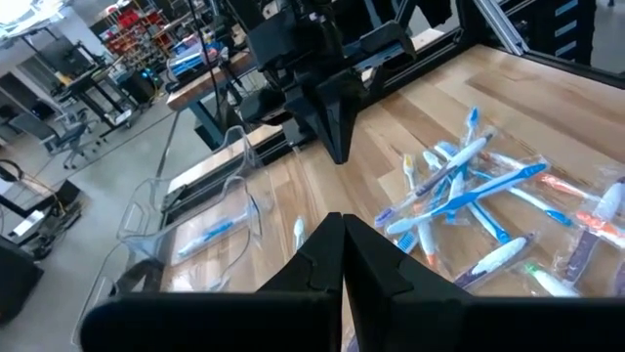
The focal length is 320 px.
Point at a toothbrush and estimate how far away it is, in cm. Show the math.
Location: (500, 184)
Opposite edges: (386, 231), (546, 164)
Size in the image = √((546 - 386)² + (231 - 164)²) = 173 px
Actual size ≈ 19.0 cm
Depth = focal length × actual size / size in the image = 320 × 19.0 / 173 = 35.1 cm
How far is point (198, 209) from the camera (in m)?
0.655
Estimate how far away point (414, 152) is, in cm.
48.4
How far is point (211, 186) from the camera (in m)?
0.683
